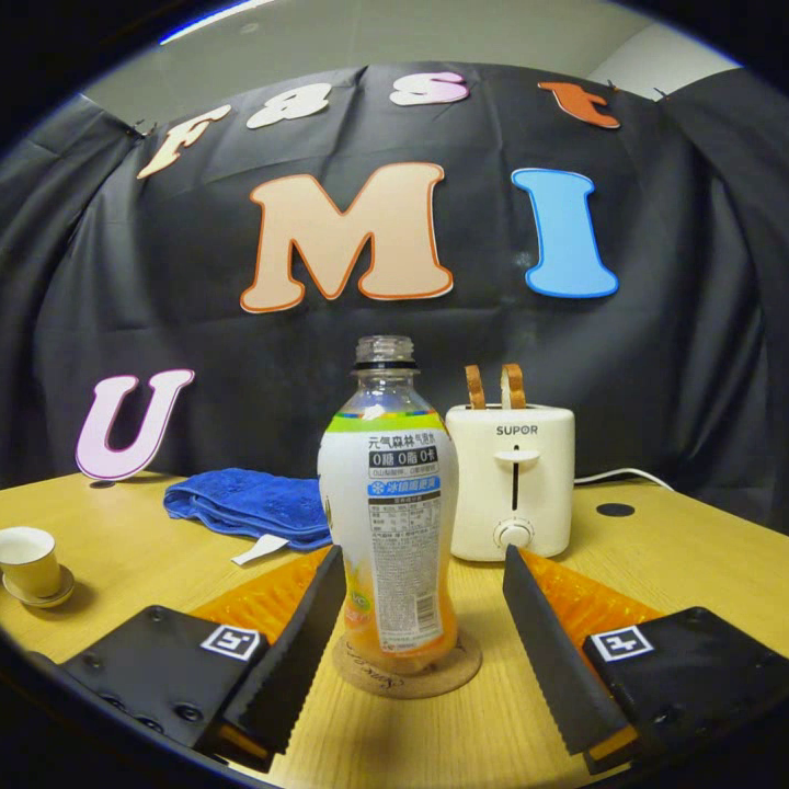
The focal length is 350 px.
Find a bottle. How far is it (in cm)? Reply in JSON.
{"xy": [385, 445], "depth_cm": 13.7}
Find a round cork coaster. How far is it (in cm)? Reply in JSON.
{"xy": [454, 670], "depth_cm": 16.4}
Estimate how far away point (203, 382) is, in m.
0.649
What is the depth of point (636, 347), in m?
0.553
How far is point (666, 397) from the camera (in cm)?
55.5
